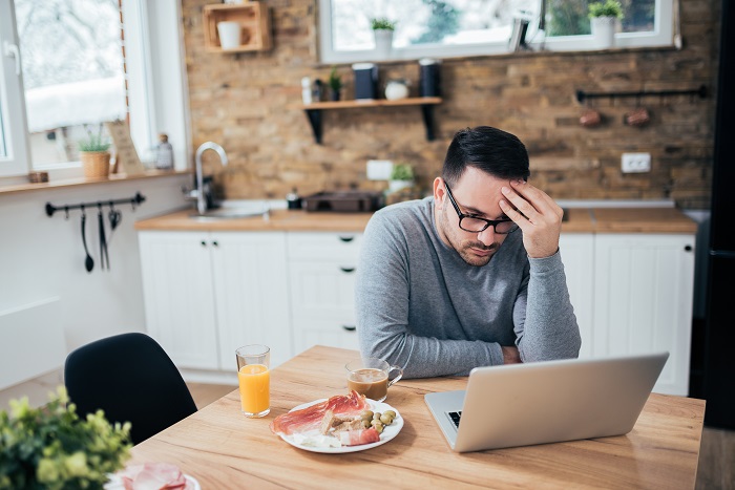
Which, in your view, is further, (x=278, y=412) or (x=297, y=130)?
(x=297, y=130)

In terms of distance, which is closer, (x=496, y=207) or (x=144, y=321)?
(x=496, y=207)

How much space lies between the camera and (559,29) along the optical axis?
3.59 meters

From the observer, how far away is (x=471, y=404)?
1.16m

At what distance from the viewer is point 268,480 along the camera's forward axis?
45.9 inches

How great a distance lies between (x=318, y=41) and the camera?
3.91m

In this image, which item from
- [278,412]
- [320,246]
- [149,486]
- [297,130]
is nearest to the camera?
[149,486]

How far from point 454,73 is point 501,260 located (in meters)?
2.07

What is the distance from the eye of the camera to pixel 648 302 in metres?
3.07

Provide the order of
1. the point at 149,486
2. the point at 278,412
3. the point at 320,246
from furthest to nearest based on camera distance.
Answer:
the point at 320,246
the point at 278,412
the point at 149,486

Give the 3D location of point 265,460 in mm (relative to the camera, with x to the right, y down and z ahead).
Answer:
(-183, 385, 1236)

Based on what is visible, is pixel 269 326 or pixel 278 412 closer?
pixel 278 412

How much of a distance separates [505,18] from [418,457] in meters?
2.96

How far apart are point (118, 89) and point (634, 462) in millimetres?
3497

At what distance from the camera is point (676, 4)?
3391 millimetres

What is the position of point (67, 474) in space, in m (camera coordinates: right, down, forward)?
(-0.33, 0.26, 0.77)

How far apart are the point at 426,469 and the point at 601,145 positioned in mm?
2763

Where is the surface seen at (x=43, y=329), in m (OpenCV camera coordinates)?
(-1.40, 0.37, 2.98)

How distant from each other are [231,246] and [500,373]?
2.55 m

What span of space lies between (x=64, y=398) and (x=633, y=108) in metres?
3.27

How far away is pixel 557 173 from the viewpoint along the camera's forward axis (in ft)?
11.9

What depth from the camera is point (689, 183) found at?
3475 mm

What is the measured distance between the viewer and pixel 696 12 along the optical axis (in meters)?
3.33
